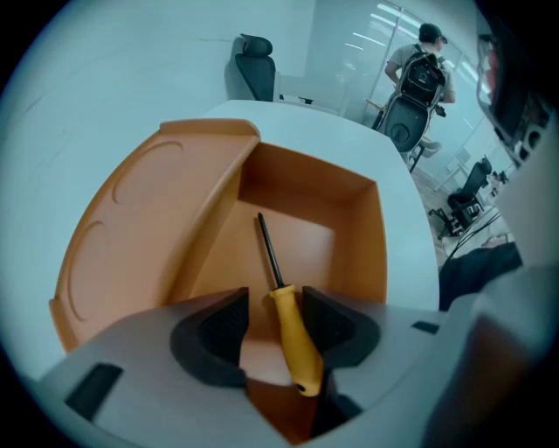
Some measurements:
> Where in the image can you see a screwdriver?
(293,337)
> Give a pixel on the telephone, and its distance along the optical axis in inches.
I can't find the telephone in this picture.
